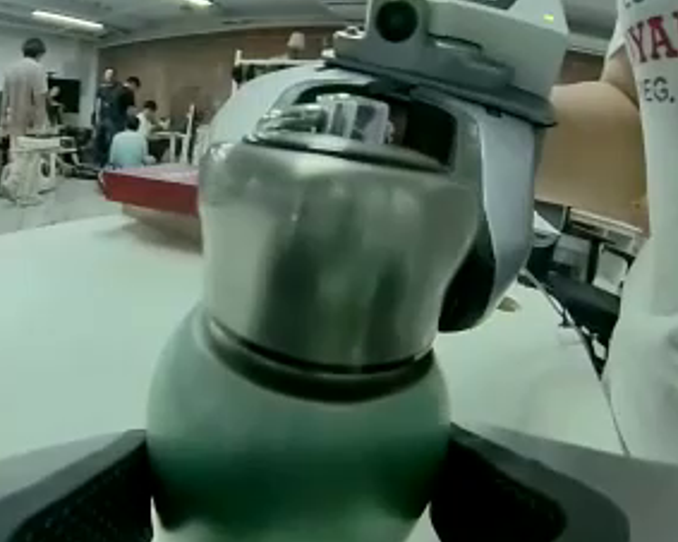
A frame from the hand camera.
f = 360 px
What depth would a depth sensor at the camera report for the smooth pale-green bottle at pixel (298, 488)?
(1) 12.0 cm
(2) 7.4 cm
(2) 7.4 cm
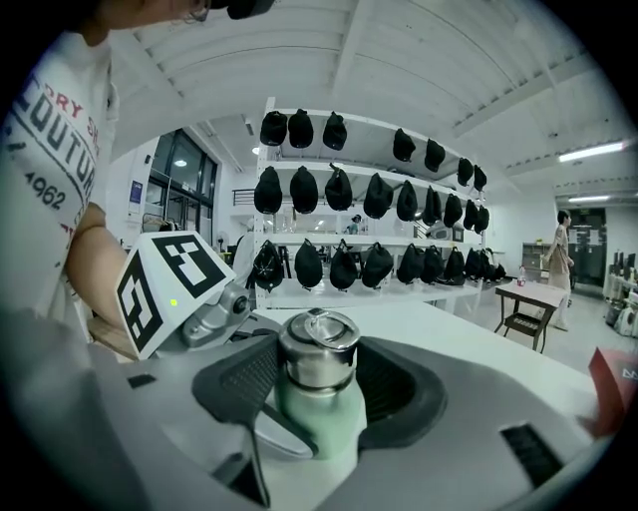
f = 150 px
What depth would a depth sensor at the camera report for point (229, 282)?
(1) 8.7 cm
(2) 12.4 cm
(2) 12.4 cm
